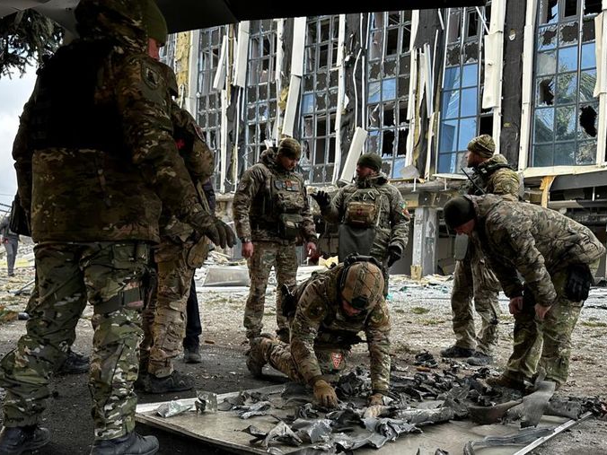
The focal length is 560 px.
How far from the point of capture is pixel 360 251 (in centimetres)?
547

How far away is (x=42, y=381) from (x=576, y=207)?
17.9m

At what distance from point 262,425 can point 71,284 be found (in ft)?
4.13

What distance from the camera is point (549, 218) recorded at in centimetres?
387

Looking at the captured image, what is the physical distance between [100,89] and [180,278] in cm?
164

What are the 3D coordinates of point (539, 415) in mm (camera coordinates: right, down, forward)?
(1347, 1073, 3244)

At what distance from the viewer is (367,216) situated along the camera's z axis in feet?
17.9

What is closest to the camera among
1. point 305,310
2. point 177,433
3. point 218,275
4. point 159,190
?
point 159,190

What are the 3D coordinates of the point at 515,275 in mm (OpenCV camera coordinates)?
(1496, 335, 3998)

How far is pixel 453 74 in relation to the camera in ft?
62.0

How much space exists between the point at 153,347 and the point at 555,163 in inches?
629

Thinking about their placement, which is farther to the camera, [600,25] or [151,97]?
[600,25]

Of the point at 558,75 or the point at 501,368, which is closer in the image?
the point at 501,368

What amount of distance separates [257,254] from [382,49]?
55.4 feet

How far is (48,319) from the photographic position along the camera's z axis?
96.9 inches

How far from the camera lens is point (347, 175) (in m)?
20.4

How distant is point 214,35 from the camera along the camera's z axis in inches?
980

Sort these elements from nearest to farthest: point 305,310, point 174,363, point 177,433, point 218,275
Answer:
point 177,433 < point 305,310 < point 174,363 < point 218,275

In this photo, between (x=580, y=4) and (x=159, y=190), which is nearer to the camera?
(x=159, y=190)

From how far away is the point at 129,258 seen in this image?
2.50 meters

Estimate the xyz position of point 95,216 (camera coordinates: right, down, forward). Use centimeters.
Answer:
(-89, -5, 241)

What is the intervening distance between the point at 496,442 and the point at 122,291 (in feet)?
6.43

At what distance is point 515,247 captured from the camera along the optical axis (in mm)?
3574
